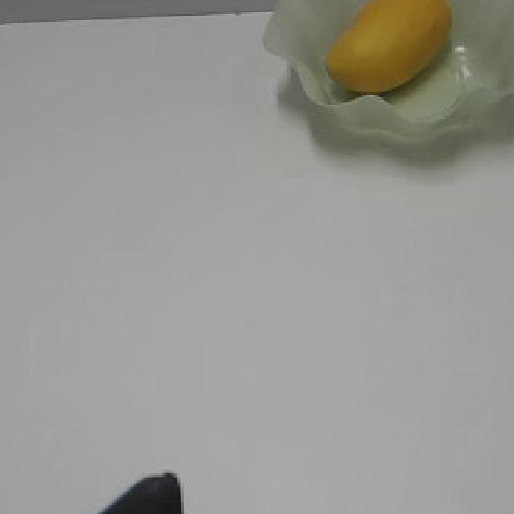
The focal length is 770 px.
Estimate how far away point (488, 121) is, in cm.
57.7
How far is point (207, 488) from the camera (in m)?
0.383
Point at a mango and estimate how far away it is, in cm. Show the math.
Pixel: (402, 28)
Opposite edges: (359, 13), (423, 68)
Span in the image = sqrt((423 - 359)^2 + (68 - 13)^2) = 84 px
Actual span ≈ 6.2 cm
Distance from the camera = focal length * actual span / span in the image = 770 * 6.2 / 84 = 56.8 cm
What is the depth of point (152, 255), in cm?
48.9
